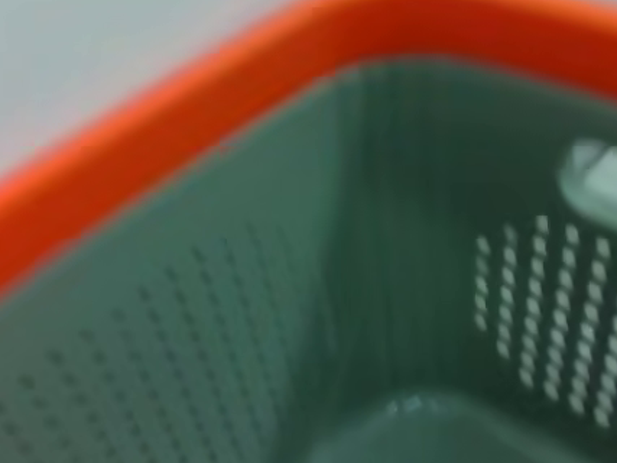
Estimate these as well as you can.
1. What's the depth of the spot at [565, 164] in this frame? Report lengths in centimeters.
26.2 cm
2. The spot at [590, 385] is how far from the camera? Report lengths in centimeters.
31.4 cm
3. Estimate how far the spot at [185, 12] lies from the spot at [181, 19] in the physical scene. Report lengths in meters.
0.002 m
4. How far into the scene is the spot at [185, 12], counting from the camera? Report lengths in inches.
9.4 in
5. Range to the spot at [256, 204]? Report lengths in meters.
0.274 m
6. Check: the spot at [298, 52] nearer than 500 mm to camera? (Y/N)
Y
